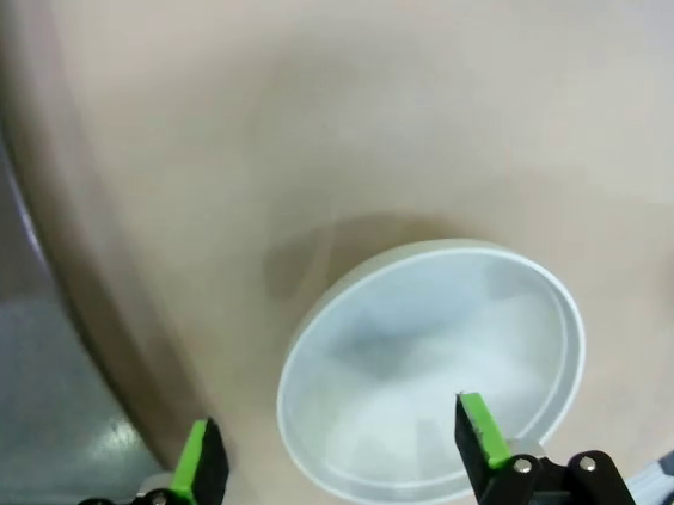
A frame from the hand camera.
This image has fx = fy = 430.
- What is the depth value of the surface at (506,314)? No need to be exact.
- About 6in from the camera.
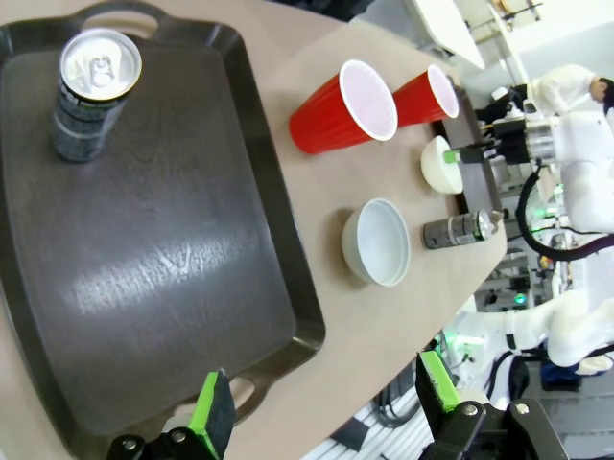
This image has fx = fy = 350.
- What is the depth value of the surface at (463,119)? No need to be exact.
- About 32in from the camera.
